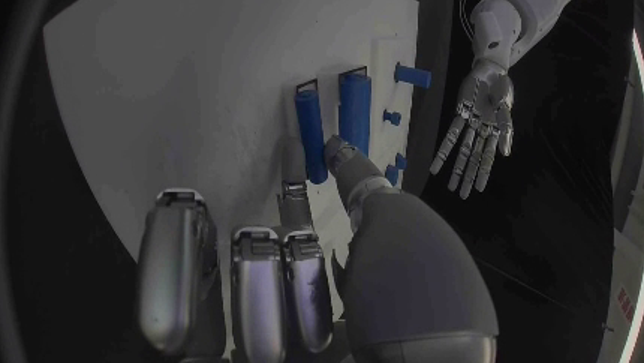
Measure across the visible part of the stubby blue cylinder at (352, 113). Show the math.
Real size ≈ 2.4 cm
Edges: (340, 113), (370, 115)
Size in the image = sqrt((370 - 340)^2 + (115 - 113)^2) = 30 px
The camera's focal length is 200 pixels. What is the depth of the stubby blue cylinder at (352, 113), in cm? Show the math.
Distance = focal length * real size / size in the image = 200 * 2.4 / 30 = 16.0 cm
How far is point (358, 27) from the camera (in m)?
0.17
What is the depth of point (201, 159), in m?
0.10
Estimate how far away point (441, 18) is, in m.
0.38
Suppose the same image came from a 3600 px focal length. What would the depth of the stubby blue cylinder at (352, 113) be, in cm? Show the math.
Distance = focal length * real size / size in the image = 3600 * 2.4 / 30 = 288.0 cm
